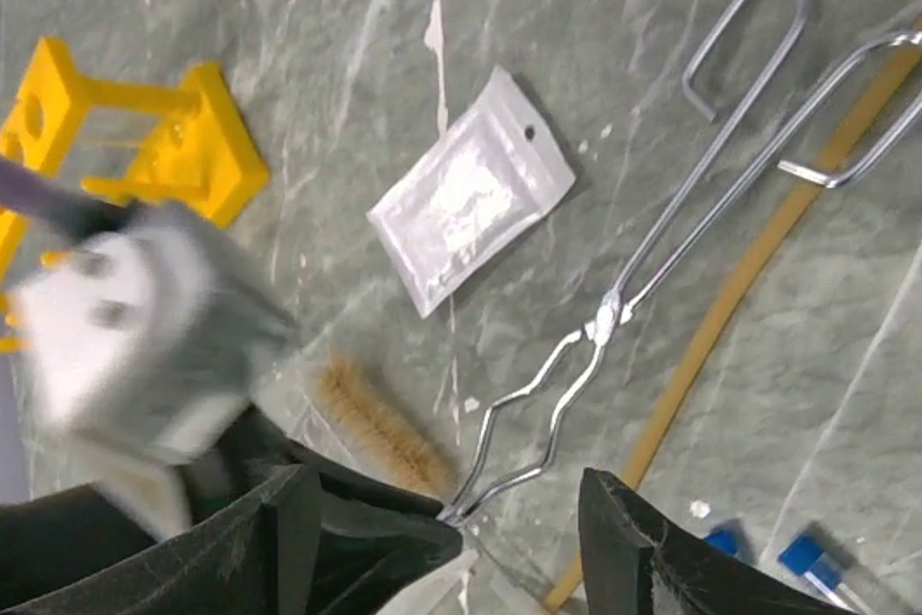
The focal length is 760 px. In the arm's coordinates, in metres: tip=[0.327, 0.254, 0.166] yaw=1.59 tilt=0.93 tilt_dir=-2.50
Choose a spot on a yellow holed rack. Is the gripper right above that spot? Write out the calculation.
Yellow holed rack: at (195, 165)
Going straight down, the gripper lands at: (731, 391)
Gap right in the picture ≈ -0.299 m
Gap up in the picture ≈ 0.102 m
Picture right, in the arm's axes = (cos(yaw), sin(yaw)) = (cos(1.59), sin(1.59)) = (-0.019, 1.000)
Picture up, in the arm's axes = (-sin(yaw), cos(yaw)) = (-1.000, -0.019)
Move = gap right * picture right + gap up * picture up = -0.299 * (-0.019, 1.000) + 0.102 * (-1.000, -0.019) = (-0.096, -0.301) m
New position = tip + move = (0.327, 0.254) + (-0.096, -0.301) = (0.231, -0.047) m
Length of the move = sqrt((-0.096)^2 + (-0.301)^2) = 0.316 m
Lined up (within 0.02 m)? 0.316 >= 0.02, so no
